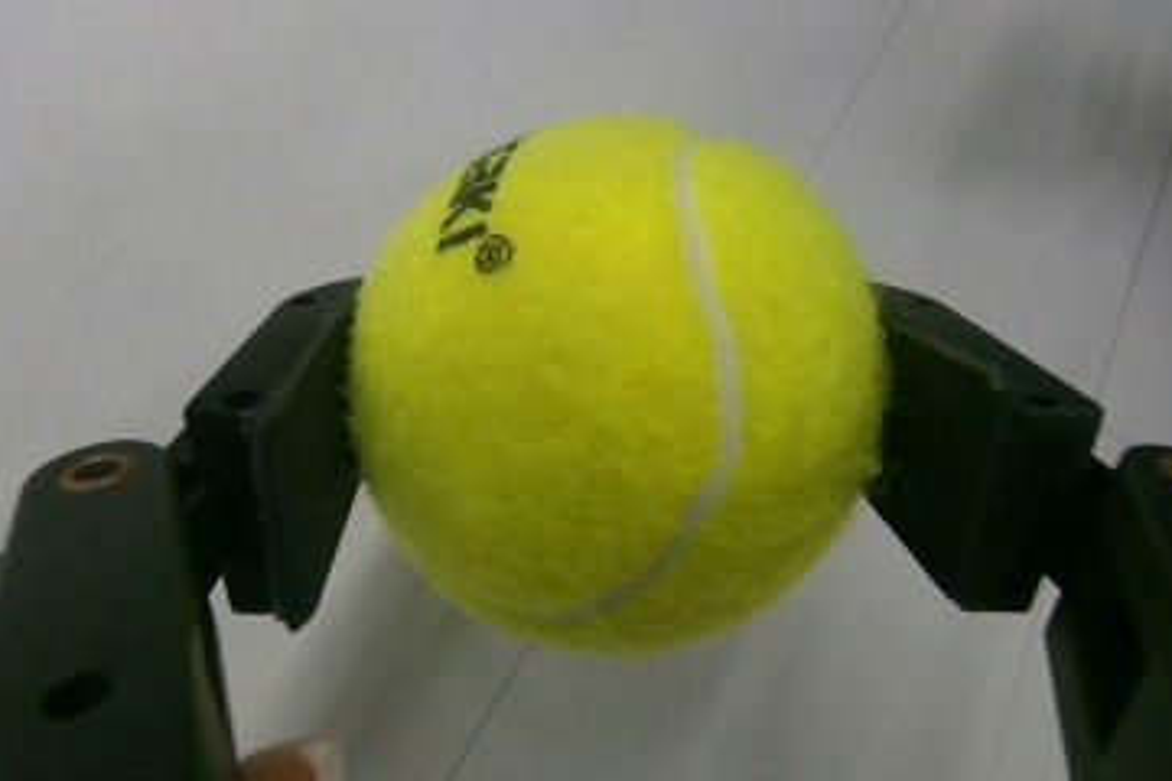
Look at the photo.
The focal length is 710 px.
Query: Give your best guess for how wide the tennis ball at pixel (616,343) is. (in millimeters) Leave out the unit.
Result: 66
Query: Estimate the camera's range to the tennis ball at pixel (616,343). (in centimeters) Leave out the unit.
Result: 7.4
